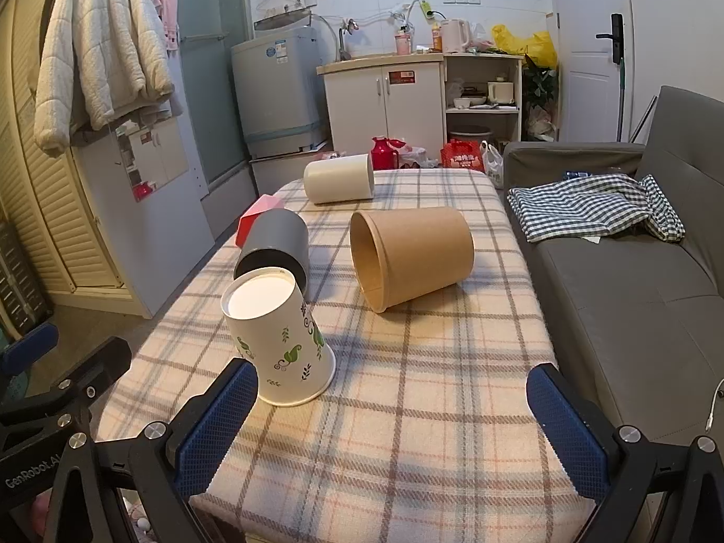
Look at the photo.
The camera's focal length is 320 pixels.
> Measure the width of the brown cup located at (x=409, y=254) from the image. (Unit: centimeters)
7 cm
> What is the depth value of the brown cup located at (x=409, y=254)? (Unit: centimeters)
25 cm
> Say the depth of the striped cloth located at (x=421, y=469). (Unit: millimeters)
167 mm
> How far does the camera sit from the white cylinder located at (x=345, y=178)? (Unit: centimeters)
46 cm
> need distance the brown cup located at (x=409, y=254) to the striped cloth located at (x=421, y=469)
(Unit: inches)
6 in
